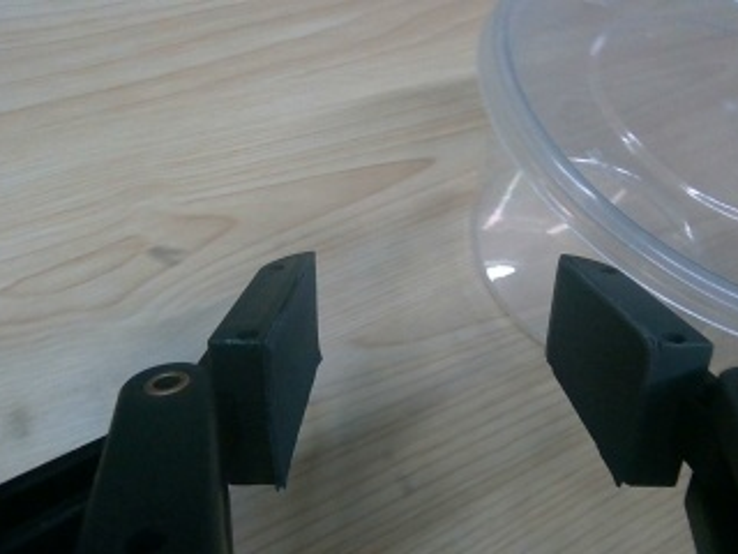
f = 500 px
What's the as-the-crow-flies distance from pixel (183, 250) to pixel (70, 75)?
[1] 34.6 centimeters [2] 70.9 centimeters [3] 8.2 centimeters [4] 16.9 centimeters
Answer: [3] 8.2 centimeters
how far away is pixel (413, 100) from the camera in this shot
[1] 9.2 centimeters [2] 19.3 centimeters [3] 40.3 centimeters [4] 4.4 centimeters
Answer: [2] 19.3 centimeters
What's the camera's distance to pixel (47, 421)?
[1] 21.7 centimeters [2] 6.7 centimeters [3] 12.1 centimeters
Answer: [3] 12.1 centimeters
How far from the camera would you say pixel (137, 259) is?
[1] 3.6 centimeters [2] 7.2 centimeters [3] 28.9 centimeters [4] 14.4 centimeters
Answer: [4] 14.4 centimeters
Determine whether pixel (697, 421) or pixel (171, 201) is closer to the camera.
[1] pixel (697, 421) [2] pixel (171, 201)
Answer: [1] pixel (697, 421)
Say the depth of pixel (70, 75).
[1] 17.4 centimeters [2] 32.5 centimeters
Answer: [1] 17.4 centimeters
